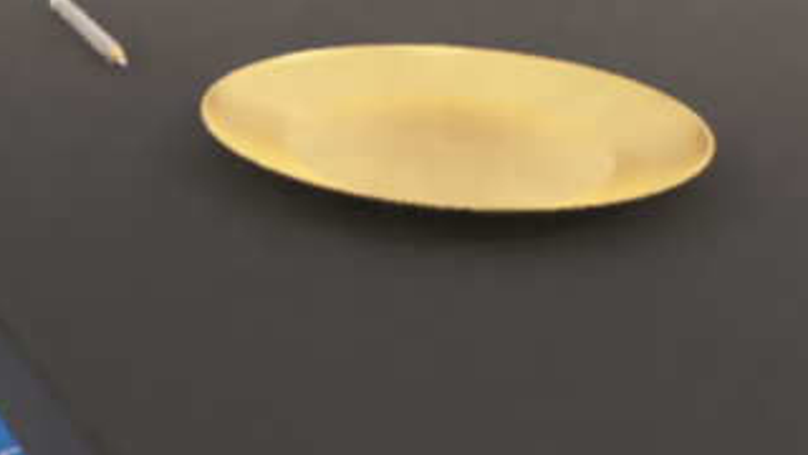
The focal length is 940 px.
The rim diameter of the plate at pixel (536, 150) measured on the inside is 14.6 cm.
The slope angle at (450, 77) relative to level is 21°.
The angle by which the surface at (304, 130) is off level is 1°.
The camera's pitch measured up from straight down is 65°.
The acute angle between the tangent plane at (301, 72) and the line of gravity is 63°.
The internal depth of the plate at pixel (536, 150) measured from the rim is 1.1 cm.
